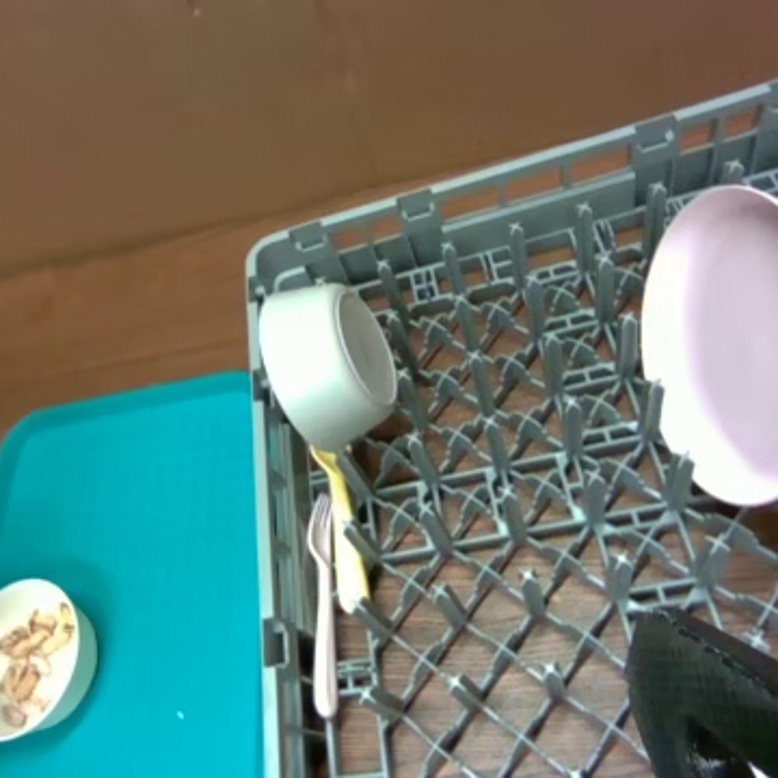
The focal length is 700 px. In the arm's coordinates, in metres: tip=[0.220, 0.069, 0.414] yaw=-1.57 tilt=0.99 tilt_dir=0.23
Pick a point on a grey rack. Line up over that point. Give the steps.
Grey rack: pixel (524, 714)
Going straight down, the gripper lands at: (518, 763)
Error right in the image ~ 0.007 m
Error up in the image ~ 0.028 m
Image right, in the arm's axes = (cos(yaw), sin(yaw)) = (cos(-1.57), sin(-1.57)) = (0.001, -1.000)
Image up, in the arm's axes = (-sin(yaw), cos(yaw)) = (1.000, 0.001)
Move = error right * image right + error up * image up = 0.007 * (0.001, -1.000) + 0.028 * (1.000, 0.001) = (0.028, -0.007) m
Goal = tip + move = (0.220, 0.069) + (0.028, -0.007) = (0.248, 0.062) m
Length of the move = sqrt(0.028**2 + (-0.007)**2) = 0.029 m
Lined up before moving (within 0.02 m)? 0.029 >= 0.02, so no
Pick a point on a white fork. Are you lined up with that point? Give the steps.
White fork: pixel (323, 616)
Going straight down, the gripper lands at: (518, 763)
Error right in the image ~ -0.120 m
Error up in the image ~ 0.093 m
Image right, in the arm's axes = (cos(yaw), sin(yaw)) = (cos(-1.57), sin(-1.57)) = (0.001, -1.000)
Image up, in the arm's axes = (-sin(yaw), cos(yaw)) = (1.000, 0.001)
Move = error right * image right + error up * image up = -0.120 * (0.001, -1.000) + 0.093 * (1.000, 0.001) = (0.093, 0.120) m
Goal = tip + move = (0.220, 0.069) + (0.093, 0.120) = (0.313, 0.189) m
Length of the move = sqrt(0.093**2 + 0.120**2) = 0.152 m
Lined up (within 0.02 m)? 0.152 >= 0.02, so no
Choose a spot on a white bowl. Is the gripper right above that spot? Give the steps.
White bowl: pixel (329, 357)
Going straight down, the gripper lands at: (518, 763)
Error right in the image ~ -0.072 m
Error up in the image ~ 0.216 m
Image right, in the arm's axes = (cos(yaw), sin(yaw)) = (cos(-1.57), sin(-1.57)) = (0.001, -1.000)
Image up, in the arm's axes = (-sin(yaw), cos(yaw)) = (1.000, 0.001)
Move = error right * image right + error up * image up = -0.072 * (0.001, -1.000) + 0.216 * (1.000, 0.001) = (0.216, 0.072) m
Goal = tip + move = (0.220, 0.069) + (0.216, 0.072) = (0.436, 0.141) m
Length of the move = sqrt(0.216**2 + 0.072**2) = 0.228 m
Lined up (within 0.02 m)? 0.228 >= 0.02, so no
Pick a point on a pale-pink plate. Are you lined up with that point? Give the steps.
Pale-pink plate: pixel (750, 333)
Going straight down, the gripper lands at: (518, 763)
Error right in the image ~ 0.173 m
Error up in the image ~ 0.222 m
Image right, in the arm's axes = (cos(yaw), sin(yaw)) = (cos(-1.57), sin(-1.57)) = (0.001, -1.000)
Image up, in the arm's axes = (-sin(yaw), cos(yaw)) = (1.000, 0.001)
Move = error right * image right + error up * image up = 0.173 * (0.001, -1.000) + 0.222 * (1.000, 0.001) = (0.222, -0.173) m
Goal = tip + move = (0.220, 0.069) + (0.222, -0.173) = (0.442, -0.104) m
Length of the move = sqrt(0.222**2 + (-0.173)**2) = 0.281 m
Lined up (within 0.02 m)? 0.281 >= 0.02, so no
